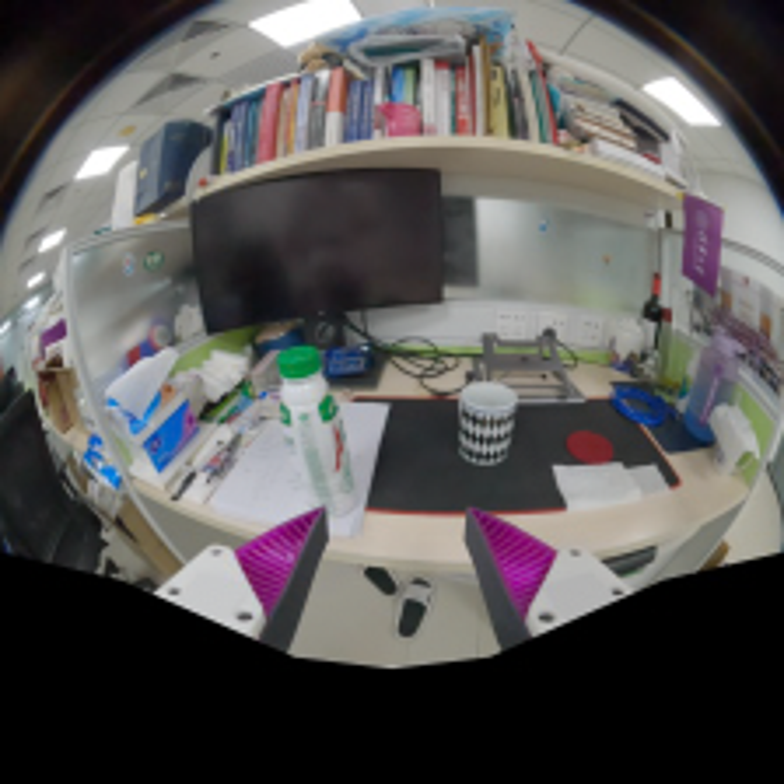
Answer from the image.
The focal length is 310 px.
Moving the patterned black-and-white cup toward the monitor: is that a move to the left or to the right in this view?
left
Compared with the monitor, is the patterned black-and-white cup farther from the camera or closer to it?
closer
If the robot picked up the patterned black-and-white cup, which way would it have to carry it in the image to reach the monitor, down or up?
up
